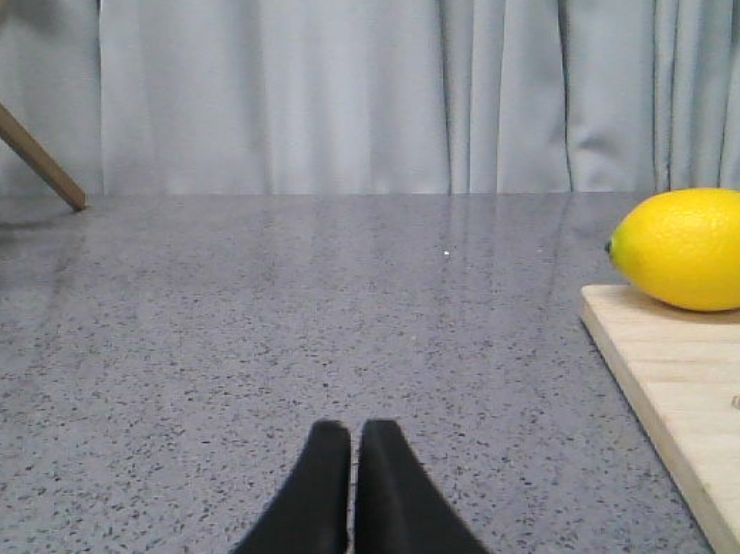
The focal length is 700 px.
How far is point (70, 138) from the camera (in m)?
0.73
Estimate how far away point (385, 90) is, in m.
0.70
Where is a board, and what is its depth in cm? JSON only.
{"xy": [725, 428], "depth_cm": 26.9}
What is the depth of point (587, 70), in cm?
68.7
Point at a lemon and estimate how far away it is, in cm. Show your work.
Position in the image: (703, 249)
Edge pixels: (703, 188), (703, 311)
Apparent size = 311 − 188 = 123 px
True size ≈ 6.3 cm
Distance = focal length × true size / apparent size = 700 × 6.3 / 123 = 35.9 cm
